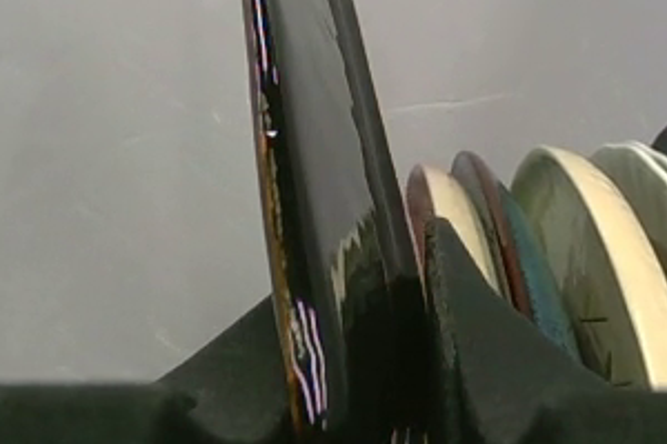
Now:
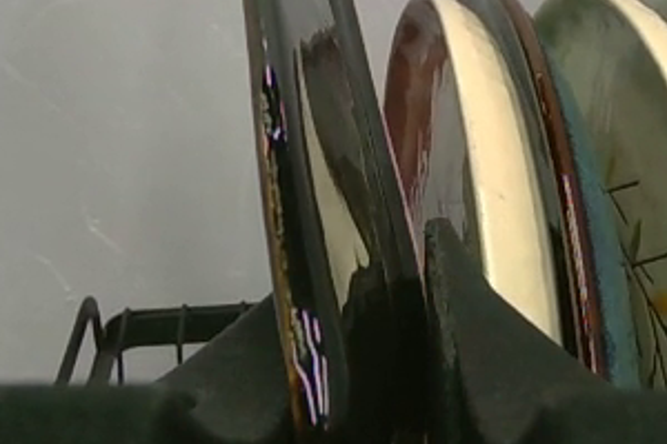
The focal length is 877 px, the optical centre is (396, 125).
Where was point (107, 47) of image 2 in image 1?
[165, 180]
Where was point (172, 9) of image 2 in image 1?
[218, 142]
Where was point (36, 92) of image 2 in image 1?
[106, 223]
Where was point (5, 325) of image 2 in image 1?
hidden
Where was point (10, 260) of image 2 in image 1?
[91, 371]
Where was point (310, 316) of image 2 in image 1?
on the gripper
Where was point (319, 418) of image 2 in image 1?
on the gripper
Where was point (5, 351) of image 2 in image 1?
out of view
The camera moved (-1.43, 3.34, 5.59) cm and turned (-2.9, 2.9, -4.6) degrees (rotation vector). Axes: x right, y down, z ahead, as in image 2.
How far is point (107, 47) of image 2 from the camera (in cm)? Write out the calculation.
Same point in image 1: (165, 180)
Lens distortion: small
With the camera's turn undone = (165, 180) rotated by (2.9, -2.9, 4.6) degrees = (115, 115)
Parallax in y = 115 - 47 = 68 px
Pixels from centre = 115 - 125 = -10 px
Depth = (focal length * move down - pixels from centre * move ahead) / parallax = (877 * 3.34 - (-10) * 5.59) / 68 = (2929.18 - (-55.9)) / 68 = 2985.08 / 68 = 43.9 cm
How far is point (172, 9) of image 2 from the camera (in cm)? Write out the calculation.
Same point in image 1: (218, 142)
Lens distortion: small
With the camera's turn undone = (218, 142) rotated by (2.9, -2.9, 4.6) degrees = (172, 81)
Parallax in y = 81 - 9 = 72 px
Pixels from centre = 81 - 125 = -44 px
Depth = (focal length * move down - pixels from centre * move ahead) / parallax = (877 * 3.34 - (-44) * 5.59) / 72 = (2929.18 - (-245.96)) / 72 = 3175.14 / 72 = 44.1 cm
